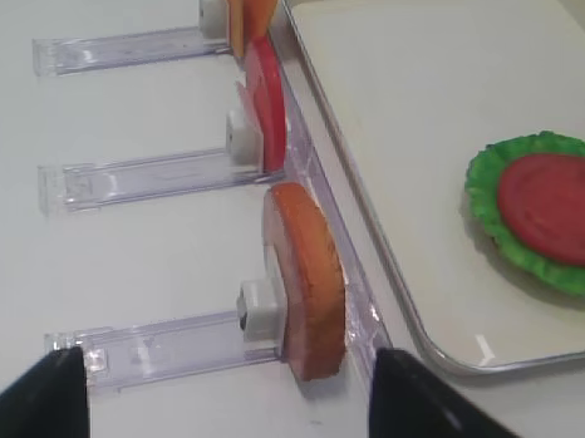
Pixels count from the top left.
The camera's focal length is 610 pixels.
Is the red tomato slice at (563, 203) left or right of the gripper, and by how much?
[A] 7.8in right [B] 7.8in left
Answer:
A
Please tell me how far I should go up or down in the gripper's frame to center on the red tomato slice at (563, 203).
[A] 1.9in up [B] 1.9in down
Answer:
B
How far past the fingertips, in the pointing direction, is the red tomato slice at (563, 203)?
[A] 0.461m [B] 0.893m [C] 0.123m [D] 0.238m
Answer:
D
